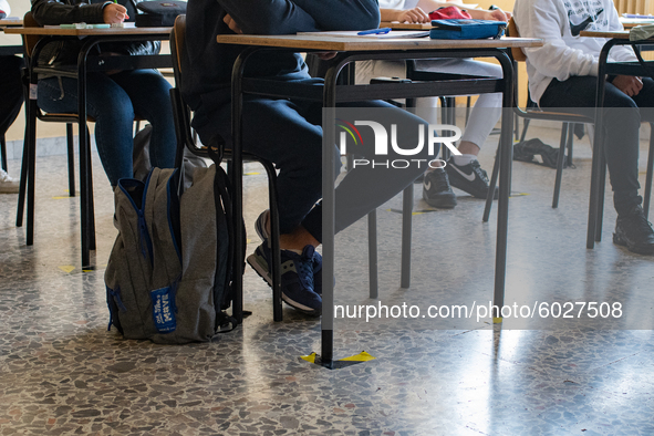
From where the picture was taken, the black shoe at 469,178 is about 4.3 metres away.
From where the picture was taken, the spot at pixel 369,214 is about 2.9 metres away.
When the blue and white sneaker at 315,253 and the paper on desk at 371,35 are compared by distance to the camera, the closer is the paper on desk.
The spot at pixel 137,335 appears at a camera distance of 2.8 metres.
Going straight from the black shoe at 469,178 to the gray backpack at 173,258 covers 1.8 metres.
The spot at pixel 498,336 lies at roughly 2.8 metres from the camera.
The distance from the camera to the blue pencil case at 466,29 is 2.7 metres.
